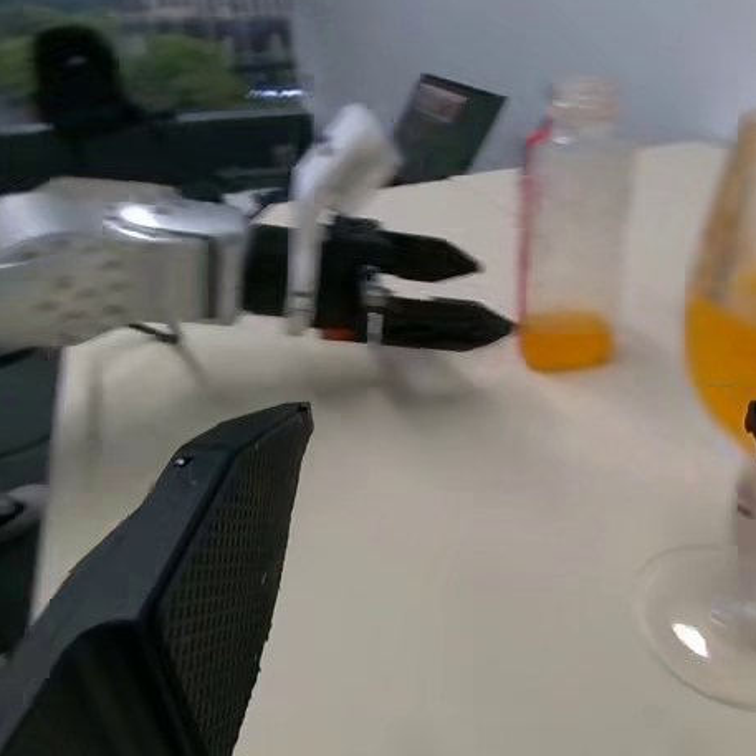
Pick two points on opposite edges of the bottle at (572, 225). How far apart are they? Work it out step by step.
True size ≈ 16.4 cm
Edges: (561, 369), (585, 77)
Apparent size = sqrt((585 - 561)^2 + (369 - 77)^2) = 293 px
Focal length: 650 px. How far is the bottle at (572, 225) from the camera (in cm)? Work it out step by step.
Depth = focal length * true size / apparent size = 650 * 16.4 / 293 = 36.4 cm
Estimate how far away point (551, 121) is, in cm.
34.2
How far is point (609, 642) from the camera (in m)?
0.229
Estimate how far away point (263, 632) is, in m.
0.080
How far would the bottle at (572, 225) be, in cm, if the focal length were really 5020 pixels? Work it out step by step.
Depth = focal length * true size / apparent size = 5020 * 16.4 / 293 = 281.0 cm
